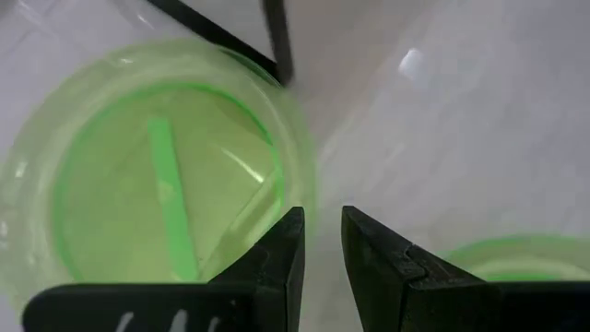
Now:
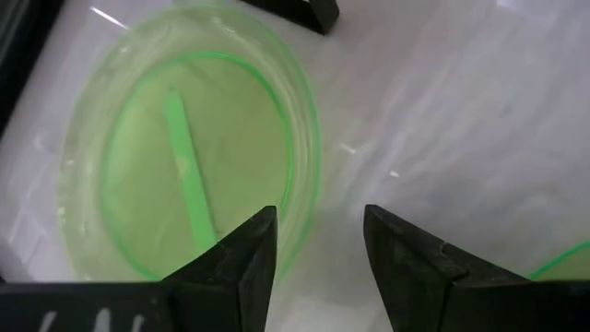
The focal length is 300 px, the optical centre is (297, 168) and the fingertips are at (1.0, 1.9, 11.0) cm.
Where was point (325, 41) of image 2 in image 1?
[283, 92]
